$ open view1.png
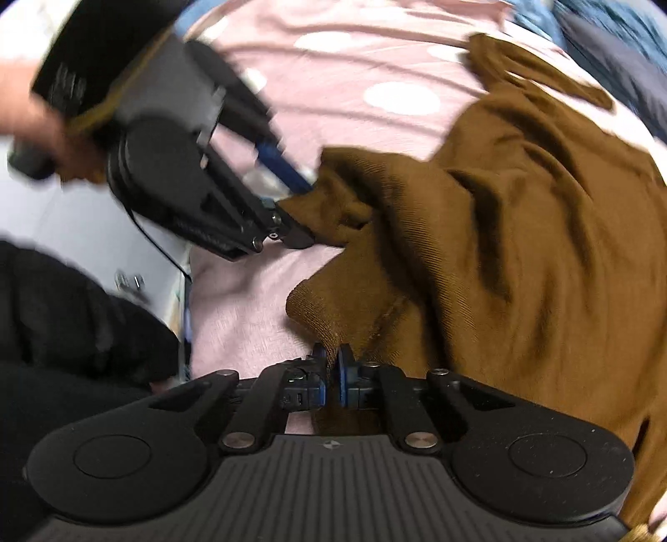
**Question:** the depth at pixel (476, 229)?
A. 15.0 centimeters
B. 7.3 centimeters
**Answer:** A

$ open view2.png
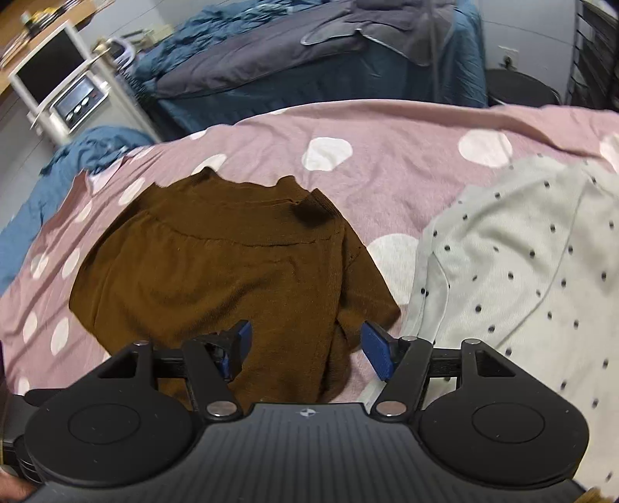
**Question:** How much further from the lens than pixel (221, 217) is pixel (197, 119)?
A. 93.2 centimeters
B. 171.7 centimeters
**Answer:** A

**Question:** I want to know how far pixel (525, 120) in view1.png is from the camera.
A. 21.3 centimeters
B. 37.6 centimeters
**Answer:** A

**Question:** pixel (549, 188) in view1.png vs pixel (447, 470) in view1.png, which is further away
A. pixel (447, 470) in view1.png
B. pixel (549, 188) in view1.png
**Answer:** B

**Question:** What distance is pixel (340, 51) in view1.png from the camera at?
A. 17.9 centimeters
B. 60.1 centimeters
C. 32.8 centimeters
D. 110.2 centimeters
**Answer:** C

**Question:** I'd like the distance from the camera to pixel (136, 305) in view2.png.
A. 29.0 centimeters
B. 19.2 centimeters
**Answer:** A

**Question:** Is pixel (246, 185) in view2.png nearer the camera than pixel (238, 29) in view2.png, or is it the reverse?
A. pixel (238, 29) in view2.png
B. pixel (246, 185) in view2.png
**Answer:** B

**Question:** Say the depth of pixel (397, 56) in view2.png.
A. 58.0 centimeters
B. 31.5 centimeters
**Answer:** A

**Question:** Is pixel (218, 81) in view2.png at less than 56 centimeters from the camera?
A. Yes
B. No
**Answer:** B

